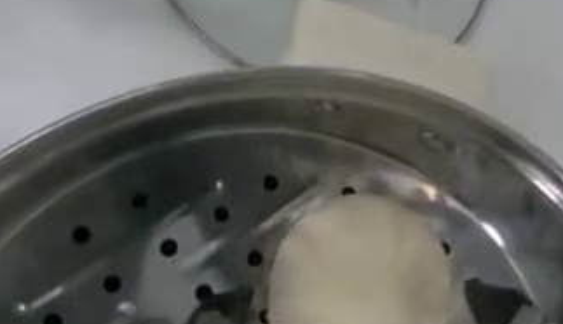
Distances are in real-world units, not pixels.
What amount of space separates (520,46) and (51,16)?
1.153 ft

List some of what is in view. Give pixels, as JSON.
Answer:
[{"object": "baozi", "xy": [358, 269]}]

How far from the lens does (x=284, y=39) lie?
41.5 centimetres

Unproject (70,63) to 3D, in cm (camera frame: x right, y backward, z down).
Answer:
(-13.8, -39.5, -6.5)

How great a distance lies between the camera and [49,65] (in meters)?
0.39

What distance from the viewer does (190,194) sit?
0.841ft

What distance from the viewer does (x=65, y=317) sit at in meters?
0.25

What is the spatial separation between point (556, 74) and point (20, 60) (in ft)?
1.32

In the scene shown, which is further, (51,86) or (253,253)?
(51,86)

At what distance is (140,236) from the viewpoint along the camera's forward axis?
0.26 m

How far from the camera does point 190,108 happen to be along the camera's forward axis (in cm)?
24.3

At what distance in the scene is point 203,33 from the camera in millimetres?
410

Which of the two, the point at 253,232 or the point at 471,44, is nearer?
the point at 253,232

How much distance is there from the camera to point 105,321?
253mm

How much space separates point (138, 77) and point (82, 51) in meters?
0.04

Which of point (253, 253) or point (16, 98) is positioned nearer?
point (253, 253)

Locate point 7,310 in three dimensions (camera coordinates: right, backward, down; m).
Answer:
(-0.112, -0.246, 0.061)

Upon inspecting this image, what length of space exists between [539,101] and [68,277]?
0.37 m
